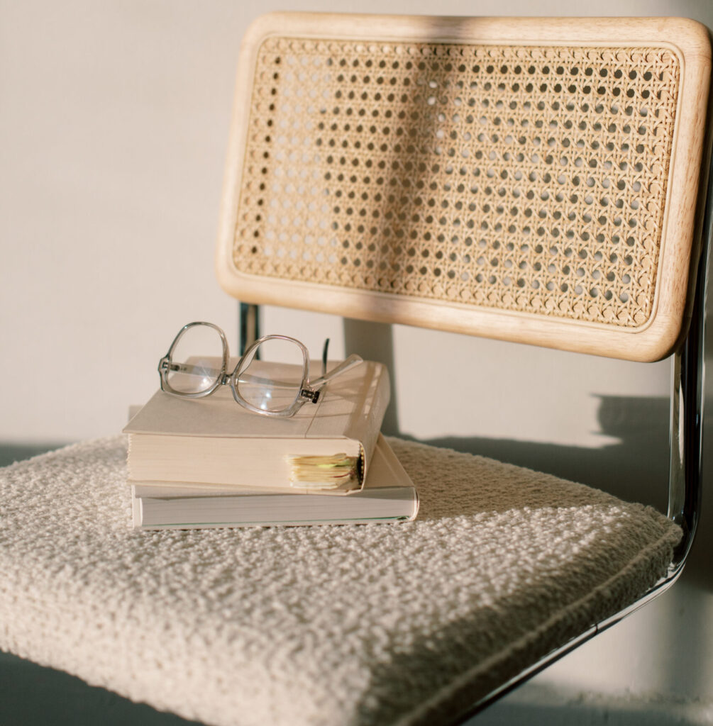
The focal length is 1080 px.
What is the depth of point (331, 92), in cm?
106.9
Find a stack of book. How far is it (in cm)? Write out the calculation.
Location: (268, 459)
Opposite edges: (128, 467), (392, 452)
Apparent size = sqrt((392 - 128)^2 + (467 - 452)^2) = 264 px
True size: about 19.9 cm
Distance = focal length * true size / apparent size = 1080 * 19.9 / 264 = 81.4 cm
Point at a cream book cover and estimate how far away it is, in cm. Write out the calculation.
Location: (279, 507)
Opposite edges: (134, 512), (417, 494)
Apparent size = sqrt((417 - 134)^2 + (512 - 494)^2) = 284 px
True size: about 21.7 cm
Distance = focal length * true size / apparent size = 1080 * 21.7 / 284 = 82.5 cm
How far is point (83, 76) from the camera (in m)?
1.277
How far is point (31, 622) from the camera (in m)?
0.740
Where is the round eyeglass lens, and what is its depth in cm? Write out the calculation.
Location: (272, 375)
Opposite edges: (254, 405), (292, 341)
Apparent size = sqrt((292 - 254)^2 + (405 - 341)^2) = 74 px
True size: about 6.3 cm
Distance = focal length * true size / apparent size = 1080 * 6.3 / 74 = 91.9 cm
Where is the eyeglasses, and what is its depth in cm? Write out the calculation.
Location: (247, 372)
Opposite edges: (159, 361), (360, 362)
Apparent size = sqrt((360 - 159)^2 + (362 - 361)^2) = 201 px
True size: about 17.0 cm
Distance = focal length * true size / apparent size = 1080 * 17.0 / 201 = 91.3 cm
